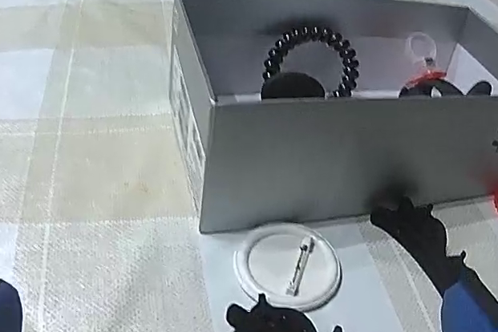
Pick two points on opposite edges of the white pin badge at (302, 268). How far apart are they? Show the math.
True span ≈ 4.3 cm
Edge pixels: (235, 255), (342, 276)
Span in the image = √((342 − 235)² + (276 − 255)²) = 109 px
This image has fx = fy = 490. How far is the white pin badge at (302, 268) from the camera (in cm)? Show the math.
Depth = focal length × true span ÷ span in the image = 490 × 4.3 ÷ 109 = 19.3 cm
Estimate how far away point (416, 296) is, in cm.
18.4
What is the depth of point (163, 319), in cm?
16.7
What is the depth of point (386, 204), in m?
0.21
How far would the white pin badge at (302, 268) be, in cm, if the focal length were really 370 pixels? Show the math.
Depth = focal length × true span ÷ span in the image = 370 × 4.3 ÷ 109 = 14.6 cm
